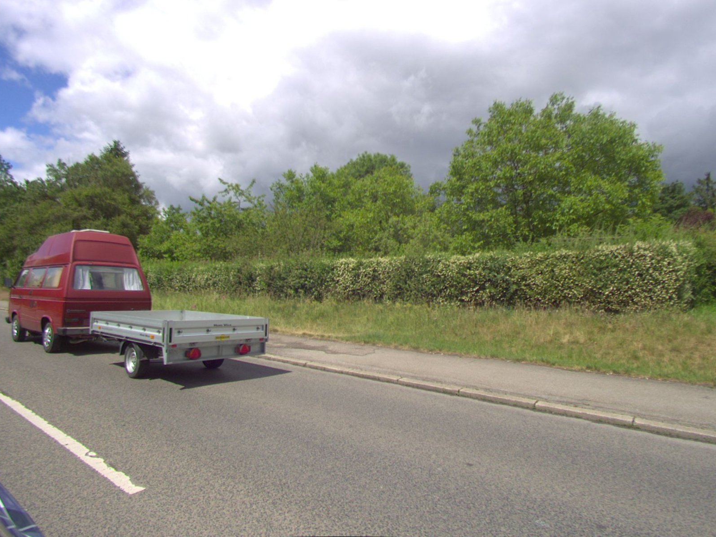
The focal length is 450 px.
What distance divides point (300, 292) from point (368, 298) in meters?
2.77

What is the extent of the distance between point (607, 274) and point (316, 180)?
1915 centimetres

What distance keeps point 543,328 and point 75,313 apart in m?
9.83

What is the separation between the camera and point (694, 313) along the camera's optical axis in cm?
1032

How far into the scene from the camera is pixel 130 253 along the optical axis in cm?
857

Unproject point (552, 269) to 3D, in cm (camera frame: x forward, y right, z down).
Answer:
(1132, 486, 2)

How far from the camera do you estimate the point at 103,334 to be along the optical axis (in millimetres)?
7781

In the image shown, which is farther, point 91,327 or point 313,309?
point 313,309

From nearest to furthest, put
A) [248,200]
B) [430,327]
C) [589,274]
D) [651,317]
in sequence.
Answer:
[651,317], [589,274], [430,327], [248,200]

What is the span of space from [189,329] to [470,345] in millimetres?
6180

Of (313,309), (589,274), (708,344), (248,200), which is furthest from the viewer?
(248,200)

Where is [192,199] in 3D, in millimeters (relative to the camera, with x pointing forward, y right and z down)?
(23481, -8842, -3580)

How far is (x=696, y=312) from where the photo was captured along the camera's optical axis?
34.8 ft

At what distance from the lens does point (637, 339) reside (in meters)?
9.38

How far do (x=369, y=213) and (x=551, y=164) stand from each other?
9.67 meters

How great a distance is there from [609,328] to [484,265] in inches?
133

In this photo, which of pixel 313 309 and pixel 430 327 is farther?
pixel 313 309

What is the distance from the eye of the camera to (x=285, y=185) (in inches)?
1088

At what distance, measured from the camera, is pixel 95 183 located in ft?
129

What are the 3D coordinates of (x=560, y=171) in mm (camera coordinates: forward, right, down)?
(16729, 7480, -3483)

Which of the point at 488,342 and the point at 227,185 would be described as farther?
the point at 227,185

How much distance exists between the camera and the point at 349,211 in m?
25.7

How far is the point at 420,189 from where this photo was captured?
22.7 m
